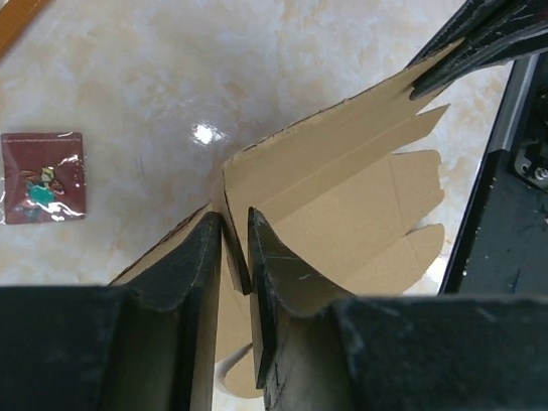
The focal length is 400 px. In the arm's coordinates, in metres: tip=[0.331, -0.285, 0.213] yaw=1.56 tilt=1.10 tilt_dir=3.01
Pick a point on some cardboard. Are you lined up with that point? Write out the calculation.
Cardboard: at (345, 199)
Where the gripper would land if lowered vertically: (181, 239)
Offset right in the picture ≈ 0.146 m
Offset up in the picture ≈ 0.037 m
Picture right, in the arm's axes = (cos(yaw), sin(yaw)) = (cos(1.56), sin(1.56)) = (0.011, 1.000)
Picture up, in the arm's axes = (-sin(yaw), cos(yaw)) = (-1.000, 0.011)
Move = offset right * picture right + offset up * picture up = 0.146 * (0.011, 1.000) + 0.037 * (-1.000, 0.011) = (-0.035, 0.146) m
Goal = tip + move = (0.331, -0.285) + (-0.035, 0.146) = (0.296, -0.139) m
Length of the move = sqrt((-0.035)^2 + 0.146^2) = 0.150 m
Lined up (within 0.02 m)? 0.150 >= 0.02, so no
